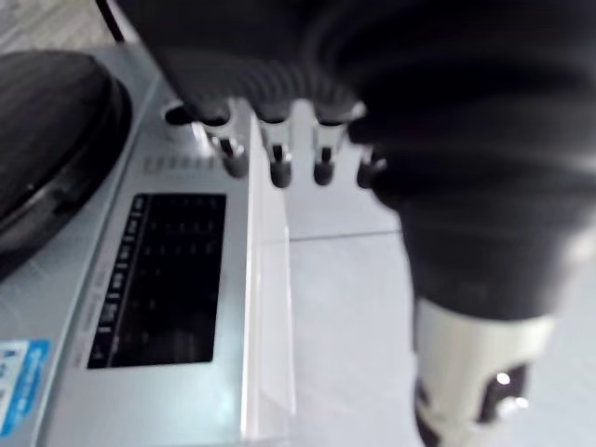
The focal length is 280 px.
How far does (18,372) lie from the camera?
198 mm

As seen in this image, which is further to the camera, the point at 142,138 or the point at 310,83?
the point at 142,138

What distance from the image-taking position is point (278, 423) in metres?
0.35

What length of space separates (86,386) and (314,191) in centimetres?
95.6

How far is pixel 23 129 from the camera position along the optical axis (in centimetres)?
31.1

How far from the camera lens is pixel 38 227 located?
25.0cm

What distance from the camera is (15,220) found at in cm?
23.9

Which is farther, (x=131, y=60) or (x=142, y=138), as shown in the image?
(x=131, y=60)

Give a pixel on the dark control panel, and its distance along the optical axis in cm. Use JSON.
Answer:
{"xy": [159, 280], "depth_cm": 23.2}

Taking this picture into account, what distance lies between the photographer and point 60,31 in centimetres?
102.6

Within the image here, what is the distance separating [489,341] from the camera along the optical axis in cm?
6.0

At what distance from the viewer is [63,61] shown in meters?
0.39

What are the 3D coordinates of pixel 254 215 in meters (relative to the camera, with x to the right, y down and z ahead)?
(-0.052, -0.016, 0.285)

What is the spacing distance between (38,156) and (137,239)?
148 millimetres

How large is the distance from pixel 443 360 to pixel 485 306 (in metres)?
0.02

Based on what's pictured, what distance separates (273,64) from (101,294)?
24.0 centimetres

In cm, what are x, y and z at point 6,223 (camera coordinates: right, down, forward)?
(-25.4, -0.7, 23.6)
